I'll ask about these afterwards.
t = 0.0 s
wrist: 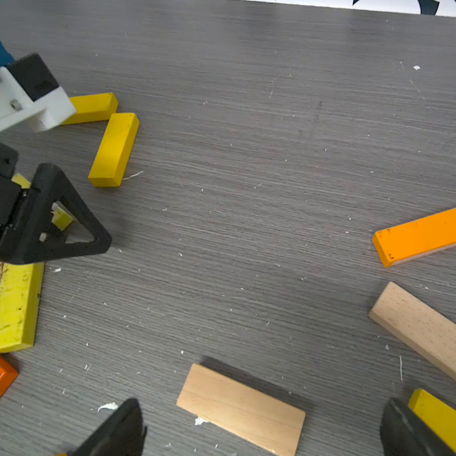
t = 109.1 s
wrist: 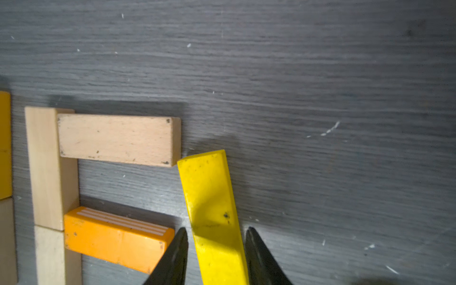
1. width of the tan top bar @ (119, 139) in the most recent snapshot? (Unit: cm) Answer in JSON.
{"result_cm": 3.0}
